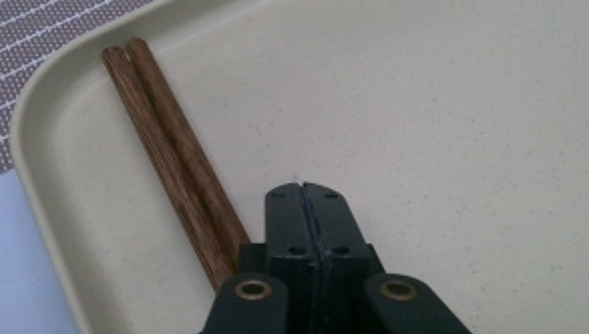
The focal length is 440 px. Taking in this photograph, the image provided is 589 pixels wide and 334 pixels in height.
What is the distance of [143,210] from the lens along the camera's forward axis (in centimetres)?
11.7

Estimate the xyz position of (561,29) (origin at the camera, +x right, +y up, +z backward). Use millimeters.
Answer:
(86, 44, -151)

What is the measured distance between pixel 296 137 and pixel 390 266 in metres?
0.045

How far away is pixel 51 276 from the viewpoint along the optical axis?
0.363 ft

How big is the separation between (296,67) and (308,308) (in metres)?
0.088

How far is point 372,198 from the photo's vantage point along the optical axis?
0.121 meters

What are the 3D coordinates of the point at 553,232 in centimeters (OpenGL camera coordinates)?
(6.7, -1.7, -11.8)

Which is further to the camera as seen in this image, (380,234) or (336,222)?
(380,234)

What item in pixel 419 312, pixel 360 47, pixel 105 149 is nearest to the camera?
pixel 419 312

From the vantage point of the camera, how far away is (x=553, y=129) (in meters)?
0.133

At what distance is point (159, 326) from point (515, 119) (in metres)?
0.115

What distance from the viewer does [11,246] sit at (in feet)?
0.375

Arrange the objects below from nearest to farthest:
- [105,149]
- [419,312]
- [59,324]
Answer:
[419,312] < [59,324] < [105,149]

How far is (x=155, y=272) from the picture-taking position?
0.109 metres

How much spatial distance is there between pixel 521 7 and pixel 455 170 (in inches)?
2.73

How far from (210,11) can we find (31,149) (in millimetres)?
74

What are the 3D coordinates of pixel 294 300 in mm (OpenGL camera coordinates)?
(0, -23, -74)

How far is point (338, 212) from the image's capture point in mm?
88

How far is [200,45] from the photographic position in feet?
0.479

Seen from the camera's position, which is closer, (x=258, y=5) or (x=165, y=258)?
(x=165, y=258)

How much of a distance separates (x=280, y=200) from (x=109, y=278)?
52 millimetres

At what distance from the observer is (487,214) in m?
0.119

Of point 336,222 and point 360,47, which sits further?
point 360,47
